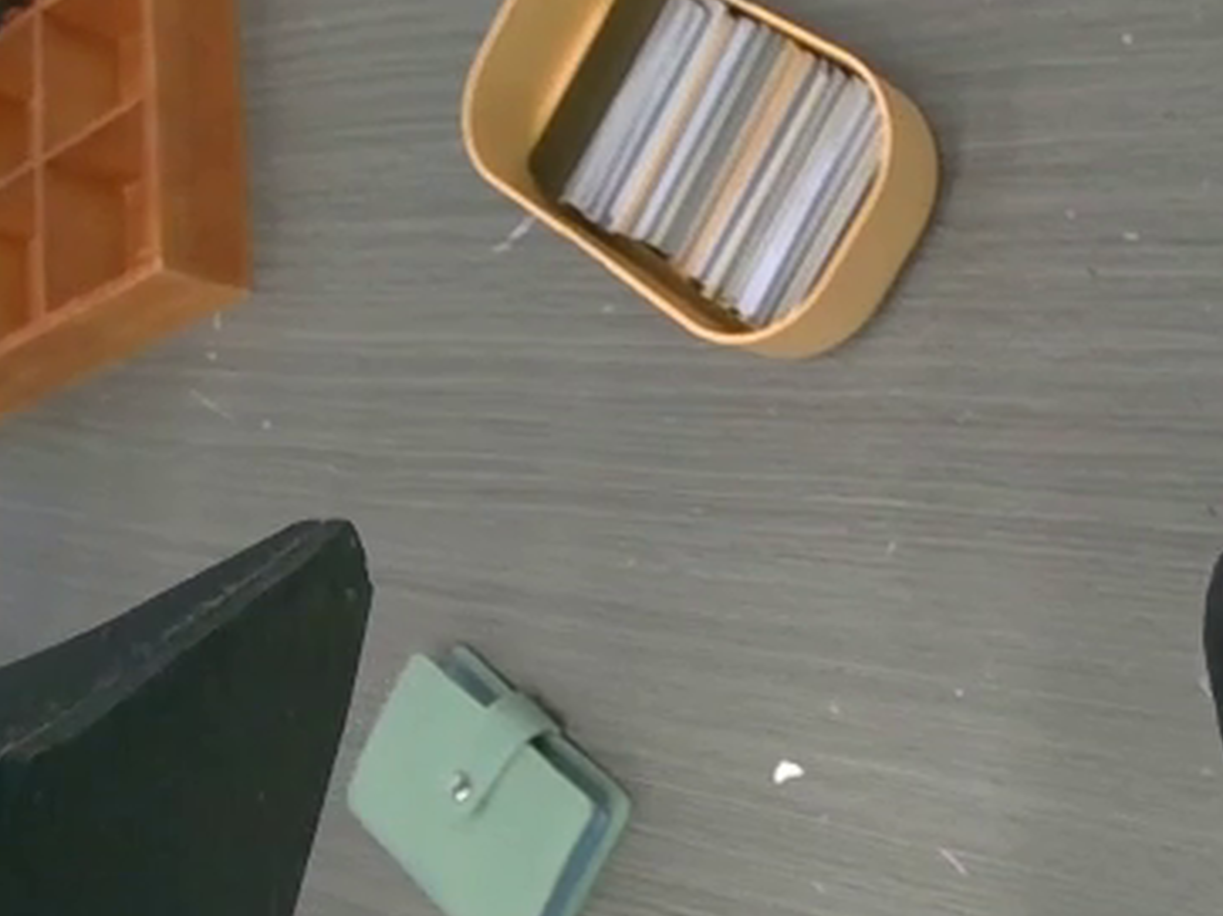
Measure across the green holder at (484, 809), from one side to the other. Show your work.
True size ≈ 8.0 cm
Edges: (412, 881), (563, 730)
Size in pixels = √((563 − 412)² + (881 − 730)²) = 214 px
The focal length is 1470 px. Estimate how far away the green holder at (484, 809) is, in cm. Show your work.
Depth = focal length × true size / size in pixels = 1470 × 8.0 / 214 = 55.0 cm
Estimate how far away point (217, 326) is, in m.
0.680
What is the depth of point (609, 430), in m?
0.542
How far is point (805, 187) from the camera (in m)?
0.481
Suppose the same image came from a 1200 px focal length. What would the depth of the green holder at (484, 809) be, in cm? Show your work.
Depth = focal length × true size / size in pixels = 1200 × 8.0 / 214 = 44.9 cm
